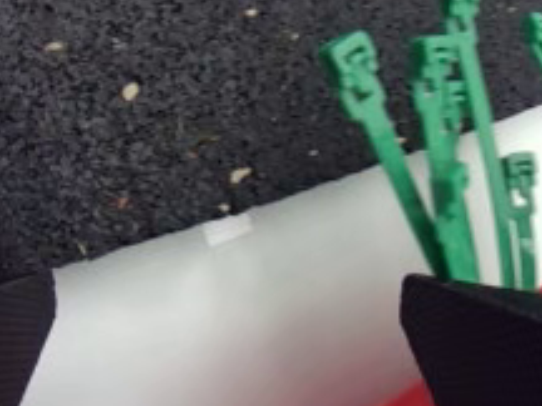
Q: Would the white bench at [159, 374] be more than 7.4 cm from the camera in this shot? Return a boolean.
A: true
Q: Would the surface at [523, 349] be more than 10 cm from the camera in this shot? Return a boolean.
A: false
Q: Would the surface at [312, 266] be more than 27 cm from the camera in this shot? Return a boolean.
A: false
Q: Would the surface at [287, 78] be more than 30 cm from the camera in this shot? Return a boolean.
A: false
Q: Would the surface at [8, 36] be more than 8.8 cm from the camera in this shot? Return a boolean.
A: true
